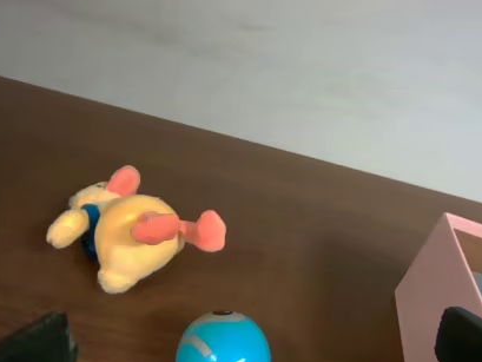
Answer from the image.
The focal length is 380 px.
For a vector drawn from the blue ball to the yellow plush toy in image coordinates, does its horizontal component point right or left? left
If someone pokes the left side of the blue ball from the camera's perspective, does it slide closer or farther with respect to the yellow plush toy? farther
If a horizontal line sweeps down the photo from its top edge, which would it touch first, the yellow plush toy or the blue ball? the yellow plush toy
